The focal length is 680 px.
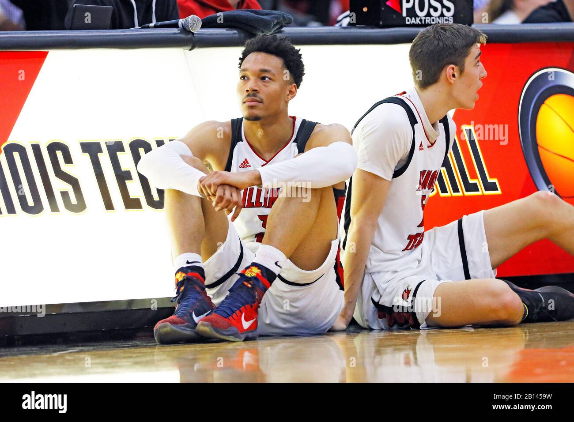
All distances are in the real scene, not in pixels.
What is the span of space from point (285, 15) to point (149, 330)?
1.28 m

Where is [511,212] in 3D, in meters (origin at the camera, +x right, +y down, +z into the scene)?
(0.84, 0.00, 2.52)

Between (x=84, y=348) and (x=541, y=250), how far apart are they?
5.91 feet

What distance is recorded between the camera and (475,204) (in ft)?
8.91

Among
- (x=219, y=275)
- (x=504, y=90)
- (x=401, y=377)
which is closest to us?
(x=401, y=377)

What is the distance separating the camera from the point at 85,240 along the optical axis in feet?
7.90

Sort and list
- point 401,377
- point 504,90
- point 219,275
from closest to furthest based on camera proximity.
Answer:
point 401,377, point 219,275, point 504,90

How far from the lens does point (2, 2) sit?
2898 millimetres

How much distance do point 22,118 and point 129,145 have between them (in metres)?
0.38

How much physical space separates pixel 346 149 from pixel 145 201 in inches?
31.0

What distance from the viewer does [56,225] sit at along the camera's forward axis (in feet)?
7.84

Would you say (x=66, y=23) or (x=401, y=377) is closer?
(x=401, y=377)

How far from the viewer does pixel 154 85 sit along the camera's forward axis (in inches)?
97.5

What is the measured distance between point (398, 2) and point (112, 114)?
47.0 inches

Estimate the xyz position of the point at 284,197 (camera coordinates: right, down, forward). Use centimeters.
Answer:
(-1, -4, 212)

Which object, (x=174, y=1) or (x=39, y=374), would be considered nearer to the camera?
(x=39, y=374)

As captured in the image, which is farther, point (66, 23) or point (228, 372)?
point (66, 23)

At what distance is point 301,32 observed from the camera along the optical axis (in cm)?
257

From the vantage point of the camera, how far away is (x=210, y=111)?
2.54m

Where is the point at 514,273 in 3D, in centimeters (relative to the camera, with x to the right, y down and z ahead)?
(91, 25, 272)

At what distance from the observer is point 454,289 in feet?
7.45

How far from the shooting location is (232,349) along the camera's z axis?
180 cm

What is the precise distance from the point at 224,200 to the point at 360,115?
865mm
